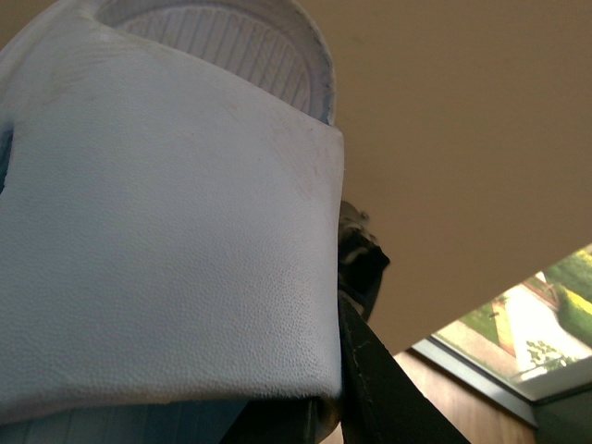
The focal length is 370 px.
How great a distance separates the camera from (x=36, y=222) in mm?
62

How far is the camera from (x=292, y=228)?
0.249 ft

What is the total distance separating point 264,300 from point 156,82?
0.051 meters

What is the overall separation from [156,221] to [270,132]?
34 mm

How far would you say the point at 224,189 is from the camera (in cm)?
7.1

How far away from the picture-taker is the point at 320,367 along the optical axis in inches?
2.60

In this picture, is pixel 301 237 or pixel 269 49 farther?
pixel 269 49

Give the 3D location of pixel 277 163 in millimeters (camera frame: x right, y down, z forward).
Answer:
(-4, -14, 82)

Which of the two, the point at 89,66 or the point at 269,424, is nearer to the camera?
the point at 269,424

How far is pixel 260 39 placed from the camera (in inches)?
4.78

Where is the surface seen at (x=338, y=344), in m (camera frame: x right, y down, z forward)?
(0.008, 0.023, 0.073)

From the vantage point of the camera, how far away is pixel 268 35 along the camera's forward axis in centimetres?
12.2

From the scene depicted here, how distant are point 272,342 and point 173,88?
0.056m

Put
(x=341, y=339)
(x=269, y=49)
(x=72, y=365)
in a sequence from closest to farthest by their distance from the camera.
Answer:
(x=72, y=365), (x=341, y=339), (x=269, y=49)

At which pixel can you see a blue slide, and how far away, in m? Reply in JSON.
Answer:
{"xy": [157, 231], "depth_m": 0.063}

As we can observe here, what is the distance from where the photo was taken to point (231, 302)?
6.3 cm

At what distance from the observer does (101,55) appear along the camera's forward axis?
0.078 metres

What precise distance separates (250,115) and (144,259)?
4.1 cm
